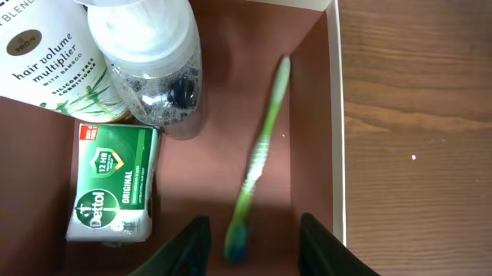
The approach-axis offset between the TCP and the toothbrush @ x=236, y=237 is 0.086 m.
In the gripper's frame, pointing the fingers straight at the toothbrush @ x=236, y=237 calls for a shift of 0.010 m left and 0.100 m down.
